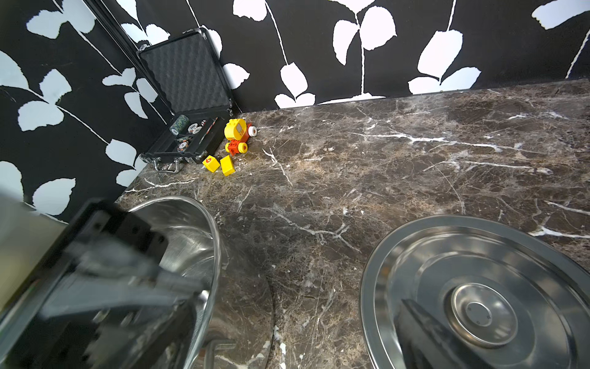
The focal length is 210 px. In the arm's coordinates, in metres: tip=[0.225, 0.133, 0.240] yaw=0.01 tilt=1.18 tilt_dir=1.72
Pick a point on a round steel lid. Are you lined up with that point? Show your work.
Round steel lid: pixel (498, 287)
Spot straight below the gripper: (348, 351)
Gap right in the picture ≈ 0.184 m
Gap up in the picture ≈ 0.053 m
Picture right, in the arm's axes = (cos(yaw), sin(yaw)) = (cos(0.01), sin(0.01)) = (1.000, 0.010)
Picture up, in the arm's axes = (-sin(yaw), cos(yaw)) = (-0.010, 1.000)
Move = gap right * picture right + gap up * picture up = 0.184 * (1.000, 0.010) + 0.053 * (-0.010, 1.000) = (0.183, 0.055) m
New position = tip + move = (0.225, 0.133) + (0.183, 0.055) = (0.408, 0.188) m
Distance to move = sqrt(0.183^2 + 0.055^2) = 0.191 m
Lined up (within 0.02 m)? 0.191 >= 0.02, so no
